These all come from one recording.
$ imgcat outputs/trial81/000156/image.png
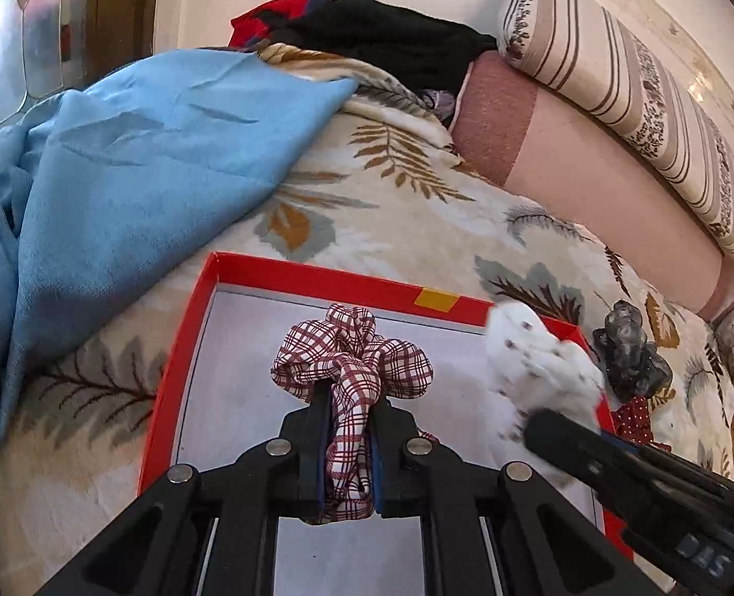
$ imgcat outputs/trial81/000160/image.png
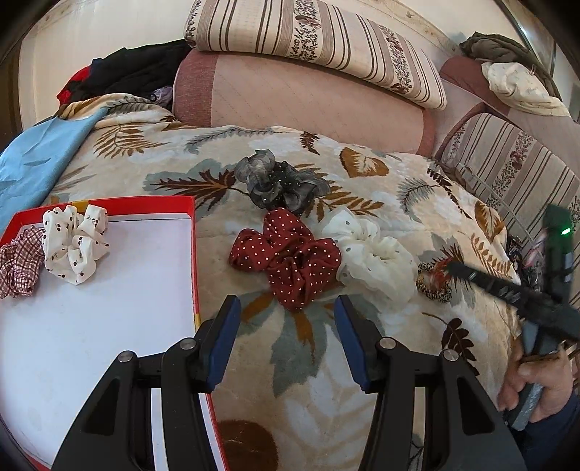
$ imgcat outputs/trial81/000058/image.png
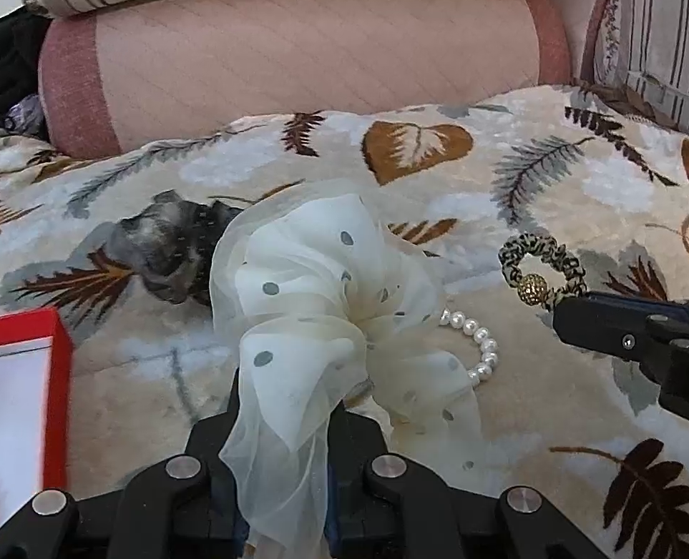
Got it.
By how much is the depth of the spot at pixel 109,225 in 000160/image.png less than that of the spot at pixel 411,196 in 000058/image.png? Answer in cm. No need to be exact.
18
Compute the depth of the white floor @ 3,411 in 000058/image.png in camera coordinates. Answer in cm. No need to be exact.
18
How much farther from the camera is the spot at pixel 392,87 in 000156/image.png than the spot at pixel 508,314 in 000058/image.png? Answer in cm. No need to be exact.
15
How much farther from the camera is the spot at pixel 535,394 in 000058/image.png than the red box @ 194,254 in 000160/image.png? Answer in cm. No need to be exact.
5
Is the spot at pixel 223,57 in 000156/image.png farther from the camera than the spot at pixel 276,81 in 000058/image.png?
No.
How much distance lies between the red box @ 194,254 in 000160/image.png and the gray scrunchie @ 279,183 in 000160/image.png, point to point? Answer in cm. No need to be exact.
12
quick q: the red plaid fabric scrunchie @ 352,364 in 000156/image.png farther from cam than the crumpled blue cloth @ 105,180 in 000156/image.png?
No.
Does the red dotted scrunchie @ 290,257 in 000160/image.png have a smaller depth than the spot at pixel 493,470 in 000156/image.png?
No.
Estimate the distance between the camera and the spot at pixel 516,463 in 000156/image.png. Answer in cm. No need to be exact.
7
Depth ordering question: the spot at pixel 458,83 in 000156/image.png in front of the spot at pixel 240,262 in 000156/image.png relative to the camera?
No.
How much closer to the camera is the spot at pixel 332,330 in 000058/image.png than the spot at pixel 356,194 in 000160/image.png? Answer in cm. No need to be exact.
23
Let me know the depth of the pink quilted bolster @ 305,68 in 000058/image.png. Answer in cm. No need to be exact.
50
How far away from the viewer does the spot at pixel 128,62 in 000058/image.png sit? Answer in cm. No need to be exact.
44
